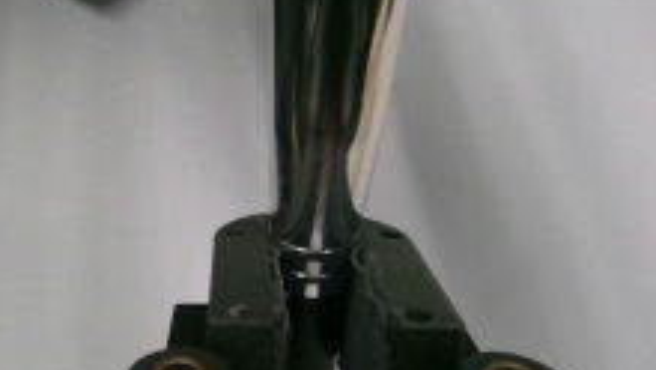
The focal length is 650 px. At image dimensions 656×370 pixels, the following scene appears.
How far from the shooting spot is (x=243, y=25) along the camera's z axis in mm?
239

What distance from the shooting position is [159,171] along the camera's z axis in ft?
0.665

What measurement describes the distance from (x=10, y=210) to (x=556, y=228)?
0.168 m

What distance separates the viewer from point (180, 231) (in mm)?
193

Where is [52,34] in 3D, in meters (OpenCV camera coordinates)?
(-0.100, -0.055, 0.228)

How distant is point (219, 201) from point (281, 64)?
0.127m

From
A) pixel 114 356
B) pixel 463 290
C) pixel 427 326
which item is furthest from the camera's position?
pixel 463 290

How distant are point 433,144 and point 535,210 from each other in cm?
3.7

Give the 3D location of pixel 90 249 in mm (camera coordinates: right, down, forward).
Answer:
(-71, 19, 186)

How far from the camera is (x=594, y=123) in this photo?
0.763 ft

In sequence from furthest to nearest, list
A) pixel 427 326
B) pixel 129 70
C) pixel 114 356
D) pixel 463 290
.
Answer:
pixel 129 70
pixel 463 290
pixel 114 356
pixel 427 326

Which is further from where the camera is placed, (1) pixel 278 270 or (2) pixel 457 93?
(2) pixel 457 93

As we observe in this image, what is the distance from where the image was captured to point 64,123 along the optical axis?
0.682ft

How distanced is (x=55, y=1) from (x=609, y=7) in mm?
209

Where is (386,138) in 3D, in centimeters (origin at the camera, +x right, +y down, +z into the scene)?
(1.8, -1.5, 21.9)

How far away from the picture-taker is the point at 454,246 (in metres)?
0.201

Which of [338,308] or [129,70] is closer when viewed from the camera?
[338,308]

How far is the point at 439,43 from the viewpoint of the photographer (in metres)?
0.245

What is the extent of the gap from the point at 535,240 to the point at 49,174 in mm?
152

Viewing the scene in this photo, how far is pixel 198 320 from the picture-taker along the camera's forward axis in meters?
0.080

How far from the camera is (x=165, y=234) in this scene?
19.1 centimetres

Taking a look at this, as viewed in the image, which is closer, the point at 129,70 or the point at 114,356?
the point at 114,356

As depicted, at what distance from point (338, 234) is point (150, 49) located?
165mm
